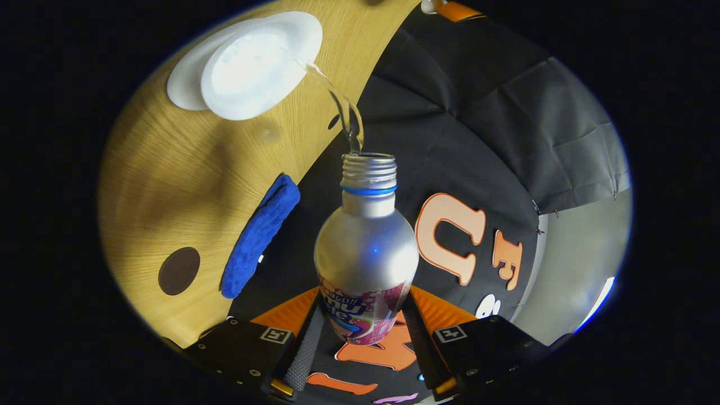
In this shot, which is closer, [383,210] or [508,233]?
[383,210]

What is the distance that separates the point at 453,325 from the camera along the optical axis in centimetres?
6.5

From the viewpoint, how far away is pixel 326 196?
1.492 ft

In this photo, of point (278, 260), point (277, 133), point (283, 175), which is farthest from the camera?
point (278, 260)

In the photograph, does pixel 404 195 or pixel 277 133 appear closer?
pixel 277 133

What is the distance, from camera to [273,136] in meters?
0.205

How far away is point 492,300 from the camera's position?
0.447 metres

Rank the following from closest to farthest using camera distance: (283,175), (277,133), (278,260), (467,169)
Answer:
(277,133), (283,175), (278,260), (467,169)

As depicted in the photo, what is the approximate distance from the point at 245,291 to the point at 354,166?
508 mm

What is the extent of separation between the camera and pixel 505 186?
21.80 inches

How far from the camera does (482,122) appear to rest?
0.456 m

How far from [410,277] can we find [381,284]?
2.2 cm

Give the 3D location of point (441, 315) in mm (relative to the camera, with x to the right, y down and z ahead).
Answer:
(48, 74, 82)

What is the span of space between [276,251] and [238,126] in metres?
0.357

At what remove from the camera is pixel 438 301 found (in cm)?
9.9

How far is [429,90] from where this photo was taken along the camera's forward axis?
0.461 meters

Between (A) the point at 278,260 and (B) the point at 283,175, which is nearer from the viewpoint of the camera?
(B) the point at 283,175

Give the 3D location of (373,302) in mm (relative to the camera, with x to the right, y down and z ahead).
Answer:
(7, 60, 87)

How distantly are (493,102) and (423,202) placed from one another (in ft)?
1.717

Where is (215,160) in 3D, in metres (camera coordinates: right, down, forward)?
(-0.134, -0.049, 0.119)

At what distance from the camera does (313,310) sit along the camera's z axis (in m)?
0.095

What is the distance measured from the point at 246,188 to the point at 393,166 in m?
0.210

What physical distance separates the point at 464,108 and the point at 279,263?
0.781 m
